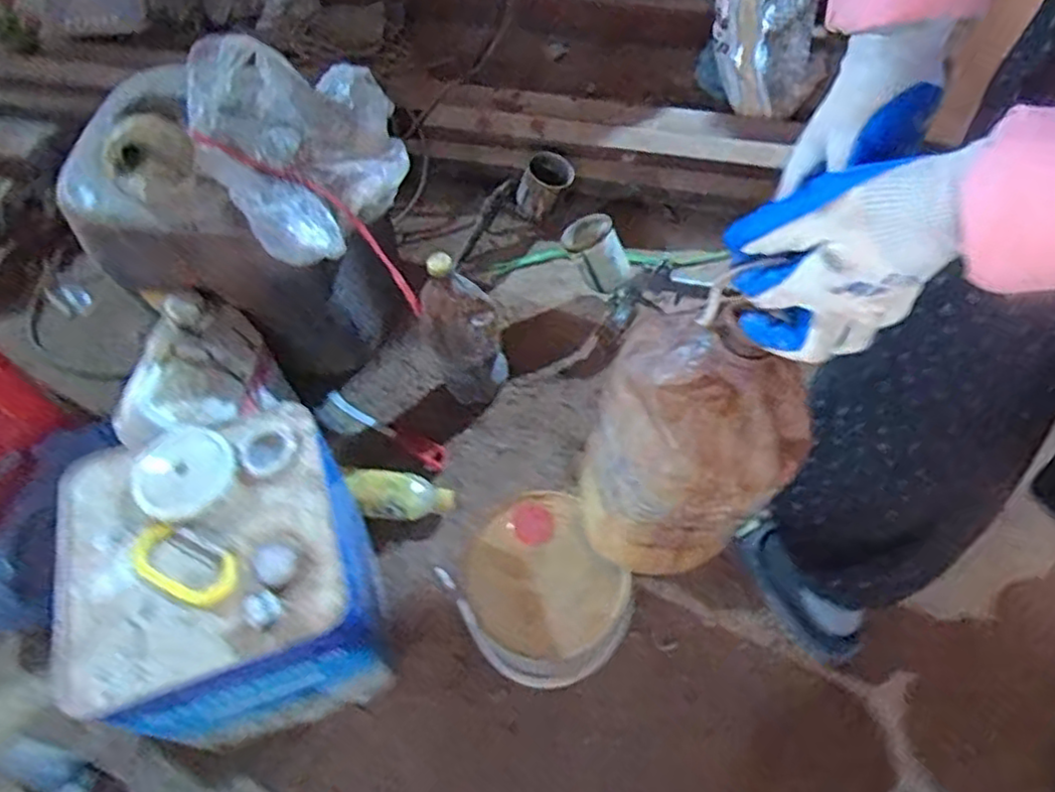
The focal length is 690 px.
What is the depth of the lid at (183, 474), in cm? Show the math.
Edge pixels: (129, 473), (236, 472)
True size ≈ 10.1 cm
Size in the image = √((236 - 129)² + (473 - 472)²) = 107 px
Depth = focal length · true size / size in the image = 690 · 10.1 / 107 = 65.1 cm
